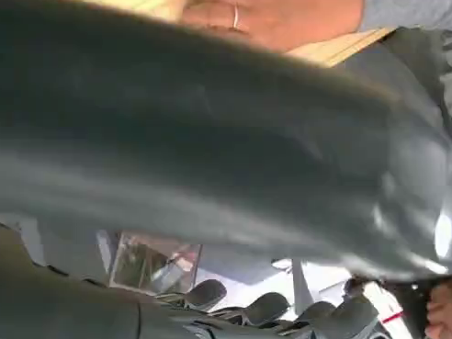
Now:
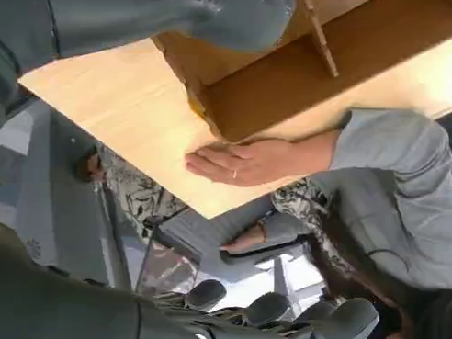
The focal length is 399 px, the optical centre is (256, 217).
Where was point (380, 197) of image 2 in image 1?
[417, 96]
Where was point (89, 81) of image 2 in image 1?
out of view
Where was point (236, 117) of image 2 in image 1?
out of view
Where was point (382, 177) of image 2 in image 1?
[417, 72]
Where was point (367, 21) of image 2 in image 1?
out of view
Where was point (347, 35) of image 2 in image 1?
out of view
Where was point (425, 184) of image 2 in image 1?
out of view
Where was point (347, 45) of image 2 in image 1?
out of view
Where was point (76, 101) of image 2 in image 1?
out of view
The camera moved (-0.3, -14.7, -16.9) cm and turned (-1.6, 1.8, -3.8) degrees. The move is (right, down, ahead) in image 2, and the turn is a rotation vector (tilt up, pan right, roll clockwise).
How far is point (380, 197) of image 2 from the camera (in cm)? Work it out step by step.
Same point in image 1: (417, 96)
Lens distortion: small
Corrected for the turn = (417, 96) rotated by (1.6, -1.8, 3.8) degrees = (412, 96)
Shift in y = 96 - 197 = -101 px
Pixels from centre = 96 - 217 = -121 px
Depth = (focal length * move down - pixels from centre * move ahead) / shift = (399 * (-14.7) - (-121) * (-16.9)) / (-101) = (-5865.3 - 2044.9) / (-101) = -7910.2 / (-101) = 78.3 cm
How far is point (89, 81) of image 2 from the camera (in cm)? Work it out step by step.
Same point in image 1: out of view, so can't triangulate
Estimated depth: about 37.6 cm
